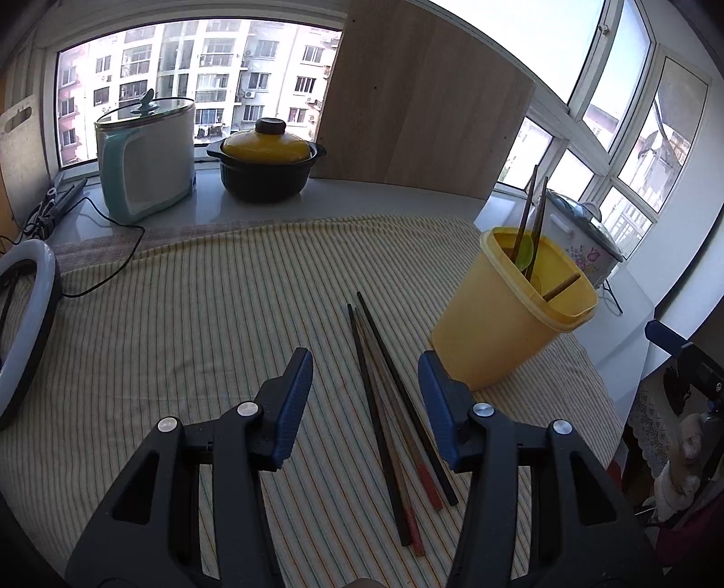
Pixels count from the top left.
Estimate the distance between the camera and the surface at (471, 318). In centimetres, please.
About 23.4 cm.
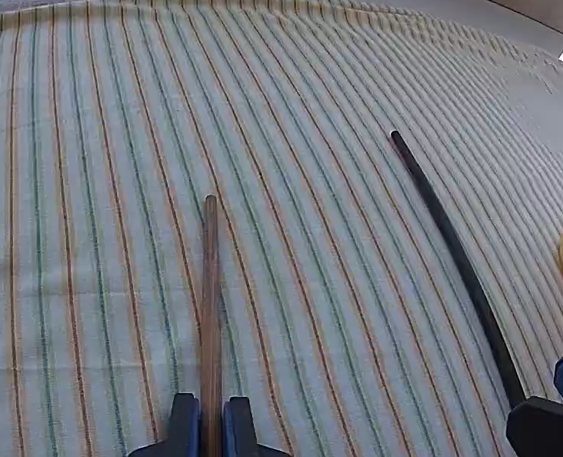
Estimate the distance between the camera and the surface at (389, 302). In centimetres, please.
About 16.5 cm.
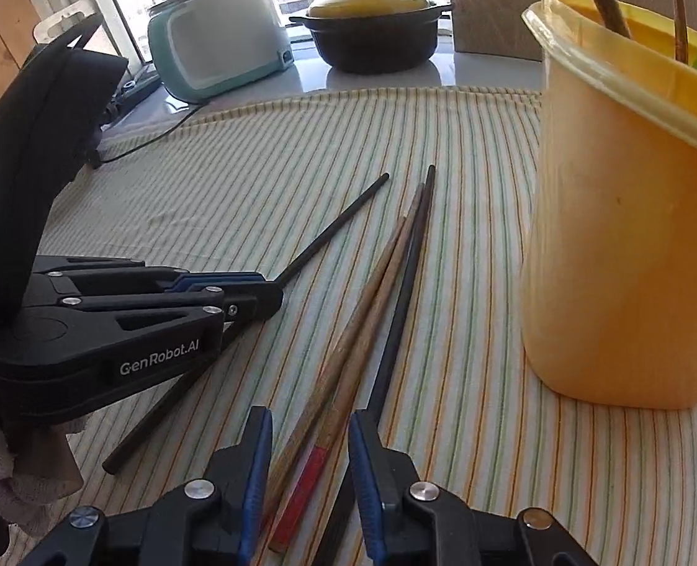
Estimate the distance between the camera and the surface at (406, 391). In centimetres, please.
About 16.0 cm.
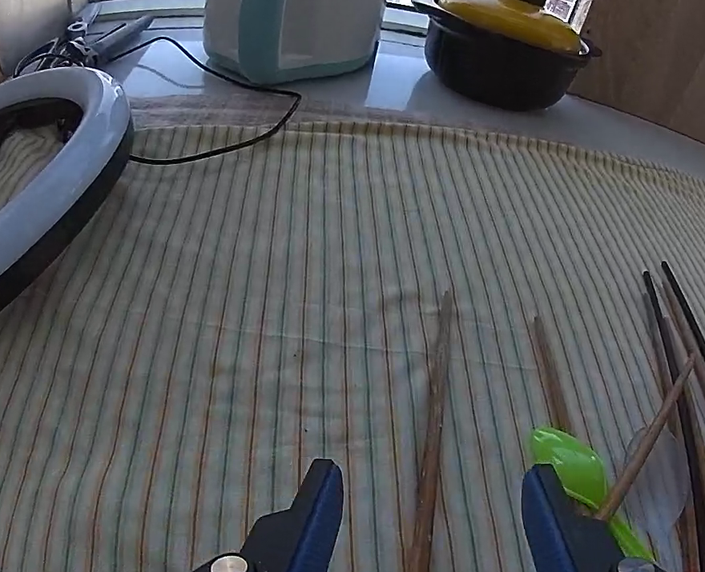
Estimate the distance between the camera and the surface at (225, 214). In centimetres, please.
About 26.1 cm.
